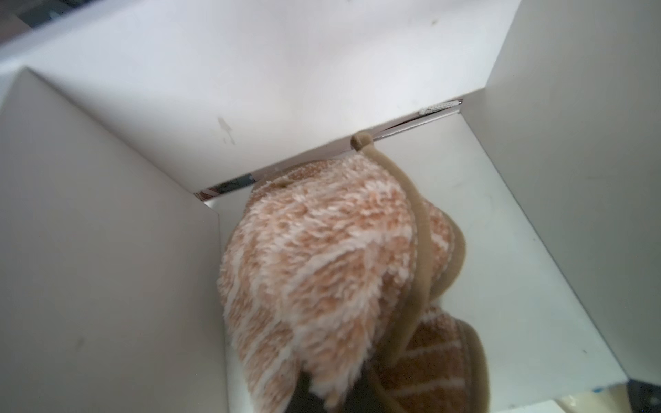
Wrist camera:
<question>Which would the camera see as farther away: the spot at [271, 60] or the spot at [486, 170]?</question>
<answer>The spot at [486, 170].</answer>
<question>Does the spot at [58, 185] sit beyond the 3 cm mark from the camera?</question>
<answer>Yes.</answer>
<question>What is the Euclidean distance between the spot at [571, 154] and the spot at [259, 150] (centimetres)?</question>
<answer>13.9 cm.</answer>
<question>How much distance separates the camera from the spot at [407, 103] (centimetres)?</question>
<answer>12.5 cm.</answer>
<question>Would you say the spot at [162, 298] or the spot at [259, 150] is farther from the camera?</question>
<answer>The spot at [259, 150].</answer>
